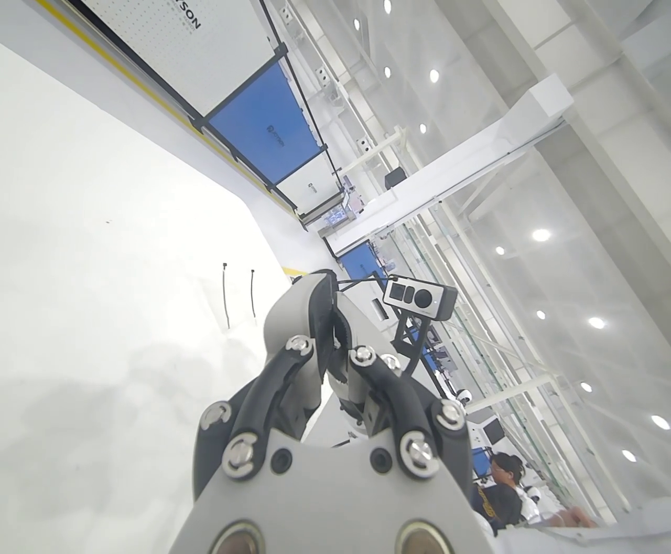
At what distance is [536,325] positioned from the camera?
3824mm

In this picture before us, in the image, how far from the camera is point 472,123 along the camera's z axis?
10.037 feet

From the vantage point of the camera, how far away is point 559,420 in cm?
396.6

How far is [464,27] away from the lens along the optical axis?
249.6 cm

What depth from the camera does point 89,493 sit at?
0.148 m

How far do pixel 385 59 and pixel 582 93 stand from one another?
3.252m

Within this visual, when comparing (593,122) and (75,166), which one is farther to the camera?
(593,122)

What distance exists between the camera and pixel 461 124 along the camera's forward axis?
10.546 feet

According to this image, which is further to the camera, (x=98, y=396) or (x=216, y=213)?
(x=216, y=213)

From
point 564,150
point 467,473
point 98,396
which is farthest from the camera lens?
point 564,150

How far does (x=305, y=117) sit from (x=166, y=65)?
1.181 meters

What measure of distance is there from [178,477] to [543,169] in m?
3.828

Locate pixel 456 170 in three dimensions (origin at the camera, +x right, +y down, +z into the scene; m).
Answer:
(1.537, -1.503, 2.896)

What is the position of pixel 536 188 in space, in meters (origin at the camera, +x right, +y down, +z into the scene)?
(2.469, -1.256, 2.808)

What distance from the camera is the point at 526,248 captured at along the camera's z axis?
332.8 centimetres

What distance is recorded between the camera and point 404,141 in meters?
4.417

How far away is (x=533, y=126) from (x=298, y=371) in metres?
3.221

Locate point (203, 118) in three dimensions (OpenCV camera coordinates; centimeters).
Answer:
(-102.3, -139.5, 188.2)

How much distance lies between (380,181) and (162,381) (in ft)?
17.008

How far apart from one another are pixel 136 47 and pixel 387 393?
2272 mm

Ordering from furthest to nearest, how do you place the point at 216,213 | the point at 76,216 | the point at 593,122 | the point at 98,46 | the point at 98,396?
the point at 593,122 → the point at 98,46 → the point at 216,213 → the point at 76,216 → the point at 98,396

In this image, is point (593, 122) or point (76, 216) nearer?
point (76, 216)

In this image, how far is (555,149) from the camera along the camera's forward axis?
2.414 meters
